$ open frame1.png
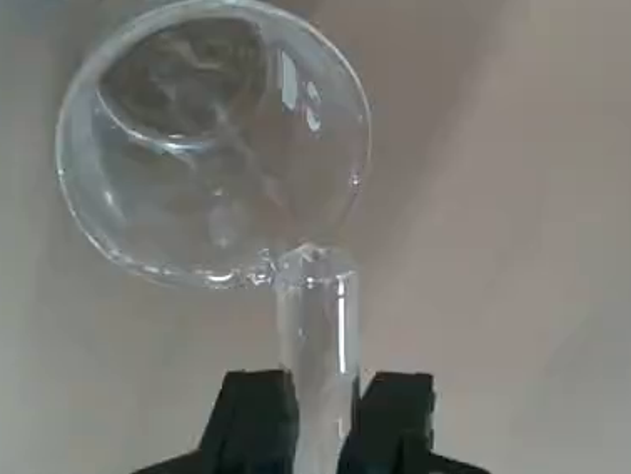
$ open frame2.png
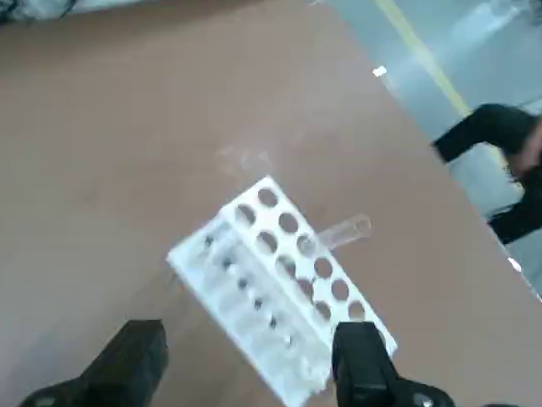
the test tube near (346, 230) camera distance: 318 mm
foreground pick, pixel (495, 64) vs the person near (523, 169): The person near (523, 169)
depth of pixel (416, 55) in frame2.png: 2489 mm
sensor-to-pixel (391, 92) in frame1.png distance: 270 mm
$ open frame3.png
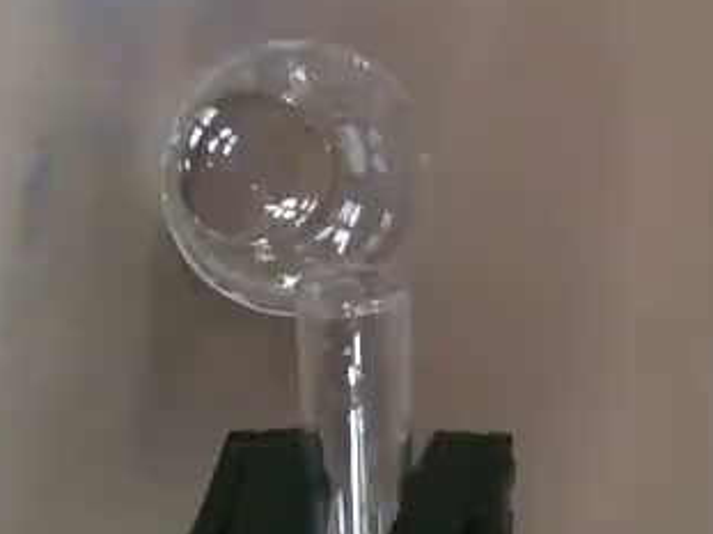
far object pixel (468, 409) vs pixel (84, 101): Pixel (468, 409)
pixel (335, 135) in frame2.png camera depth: 612 mm
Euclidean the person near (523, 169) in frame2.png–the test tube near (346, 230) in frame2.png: 1630 mm
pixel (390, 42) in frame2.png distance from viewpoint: 2372 mm
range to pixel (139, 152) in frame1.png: 241 mm
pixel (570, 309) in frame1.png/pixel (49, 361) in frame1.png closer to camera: Pixel (49, 361) in frame1.png
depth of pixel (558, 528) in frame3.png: 398 mm
